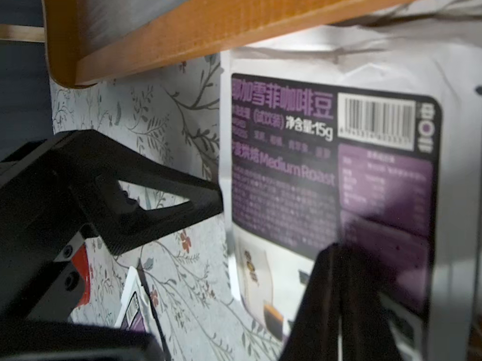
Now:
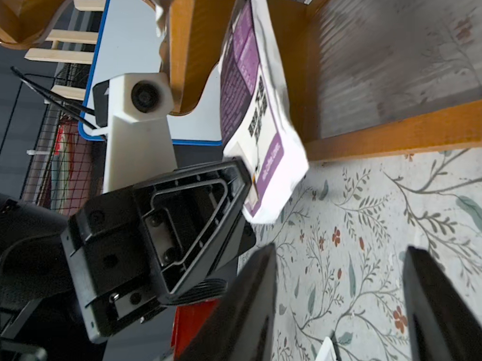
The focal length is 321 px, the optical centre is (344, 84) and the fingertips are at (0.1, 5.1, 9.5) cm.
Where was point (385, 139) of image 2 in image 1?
[137, 49]
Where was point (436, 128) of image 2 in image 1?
[172, 32]
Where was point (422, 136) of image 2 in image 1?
[162, 43]
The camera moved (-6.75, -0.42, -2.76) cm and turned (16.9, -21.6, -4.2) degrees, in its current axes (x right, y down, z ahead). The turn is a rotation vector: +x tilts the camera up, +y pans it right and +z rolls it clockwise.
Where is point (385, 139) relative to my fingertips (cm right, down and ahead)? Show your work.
Match in image 1: (137, 49)
Lens distortion: small
Without the rotation = (137, 49) rotated by (-16.9, 21.6, 4.2) degrees = (279, 135)
Disparity in x = 279 - 385 = -106 px
Pixels from centre = 279 - 344 = -65 px
Depth = (focal length * move right - pixels from centre * move ahead) / disparity = (321 * (-6.75) - (-65) * (-2.76)) / (-106) = (-2166.75 - 179.4) / (-106) = -2346.15 / (-106) = 22.1 cm
Right of the camera ≈ 2.8 cm
Down from the camera ≈ 3.6 cm
From the fingertips = (right, down, depth) - fingertips = (2.8, 3.6, 22.1) - (0.1, 5.1, 9.5) = (2.7, -1.5, 12.6) cm
If I closed now, would that point be between the fingertips? no
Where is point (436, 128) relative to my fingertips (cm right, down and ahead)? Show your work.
Match in image 1: (172, 32)
Lens distortion: small
Without the rotation = (172, 32) rotated by (-16.9, 21.6, 4.2) degrees = (309, 122)
Disparity in x = 309 - 436 = -127 px
Pixels from centre = 309 - 344 = -35 px
Depth = (focal length * move right - pixels from centre * move ahead) / disparity = (321 * (-6.75) - (-35) * (-2.76)) / (-127) = (-2166.75 - 96.6) / (-127) = -2263.35 / (-127) = 17.8 cm
Right of the camera ≈ 5.1 cm
Down from the camera ≈ 2.3 cm
From the fingertips = (right, down, depth) - fingertips = (5.1, 2.3, 17.8) - (0.1, 5.1, 9.5) = (5.0, -2.8, 8.3) cm
If I closed now, would that point be between the fingertips? no
